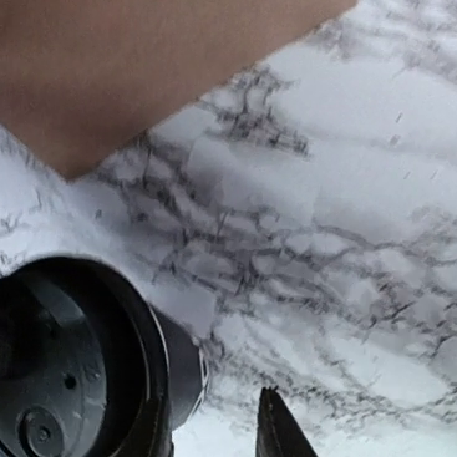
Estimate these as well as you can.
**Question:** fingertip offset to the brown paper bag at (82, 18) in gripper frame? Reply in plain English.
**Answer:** Looks like 68 mm to the left, 81 mm up and 169 mm forward.

